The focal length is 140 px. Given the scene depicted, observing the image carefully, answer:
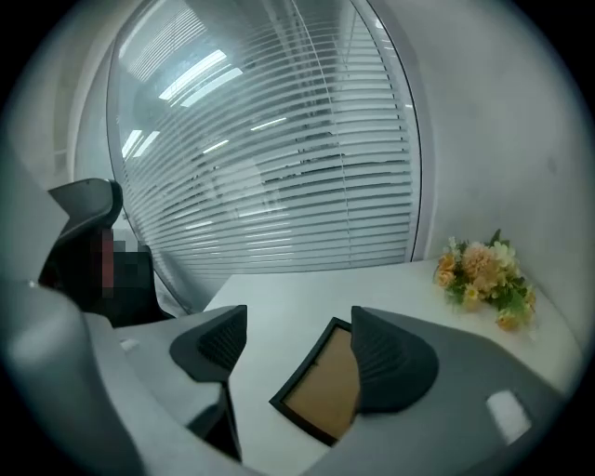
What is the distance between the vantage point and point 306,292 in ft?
0.969

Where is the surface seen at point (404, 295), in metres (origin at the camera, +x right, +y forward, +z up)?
(0.205, 0.218, -0.112)

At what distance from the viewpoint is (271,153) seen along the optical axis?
0.907 ft

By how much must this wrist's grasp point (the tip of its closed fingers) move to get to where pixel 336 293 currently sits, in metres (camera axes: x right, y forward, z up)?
(0.087, 0.167, -0.065)

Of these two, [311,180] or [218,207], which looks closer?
[311,180]

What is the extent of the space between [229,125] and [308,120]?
182 mm

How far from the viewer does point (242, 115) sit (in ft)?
0.802

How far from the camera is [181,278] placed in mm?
545

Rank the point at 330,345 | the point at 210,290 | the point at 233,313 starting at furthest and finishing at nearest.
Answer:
the point at 210,290
the point at 330,345
the point at 233,313

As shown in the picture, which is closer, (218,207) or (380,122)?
(380,122)

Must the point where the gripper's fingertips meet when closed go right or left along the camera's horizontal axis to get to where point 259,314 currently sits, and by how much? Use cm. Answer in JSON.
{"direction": "left", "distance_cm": 7.2}

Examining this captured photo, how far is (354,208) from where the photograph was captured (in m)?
0.298

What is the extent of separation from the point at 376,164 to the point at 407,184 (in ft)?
0.285

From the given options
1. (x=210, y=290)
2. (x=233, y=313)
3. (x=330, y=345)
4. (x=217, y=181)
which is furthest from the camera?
(x=210, y=290)

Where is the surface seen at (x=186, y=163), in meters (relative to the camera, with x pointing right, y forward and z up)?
(-0.310, 0.304, 0.205)

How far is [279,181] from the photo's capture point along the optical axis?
11.84 inches

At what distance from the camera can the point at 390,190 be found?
0.264m

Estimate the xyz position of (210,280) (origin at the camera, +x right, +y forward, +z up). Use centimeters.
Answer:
(-34.8, 49.6, -17.6)

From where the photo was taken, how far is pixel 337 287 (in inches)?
11.26

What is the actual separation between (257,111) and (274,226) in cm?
27.2

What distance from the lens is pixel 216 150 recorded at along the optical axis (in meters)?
0.284

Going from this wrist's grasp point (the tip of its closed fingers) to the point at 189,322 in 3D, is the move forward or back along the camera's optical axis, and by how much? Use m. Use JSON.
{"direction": "back", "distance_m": 0.058}

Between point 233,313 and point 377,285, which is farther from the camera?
point 377,285

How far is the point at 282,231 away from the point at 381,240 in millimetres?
250

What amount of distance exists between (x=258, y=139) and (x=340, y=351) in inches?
16.74

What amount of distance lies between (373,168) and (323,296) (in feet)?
0.935

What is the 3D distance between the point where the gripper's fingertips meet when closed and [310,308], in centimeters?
17.6
